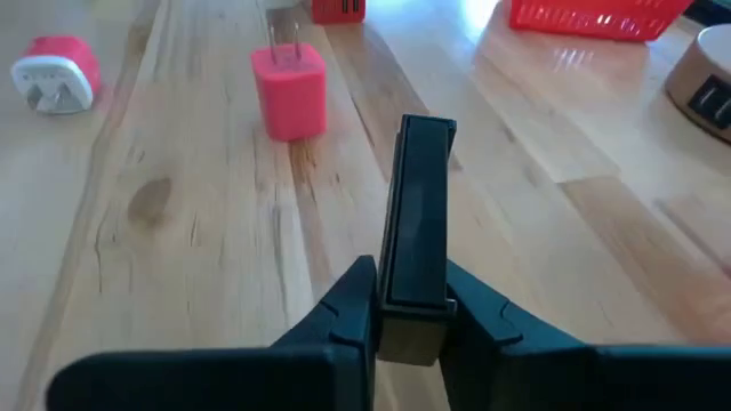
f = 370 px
(1) Between point (291,38) and the flat black timer located at (416,217), which is further from where the shot was taken?
A: point (291,38)
B: the flat black timer located at (416,217)
Solution: A
(2) Report the point-to-point distance between point (617,123) and point (291,38).
A: 24.0 cm
B: 48.3 cm
Solution: A
(3) Can you tell me which is farther away, point (661,323) or point (9,379)?
A: point (9,379)
B: point (661,323)
Solution: B
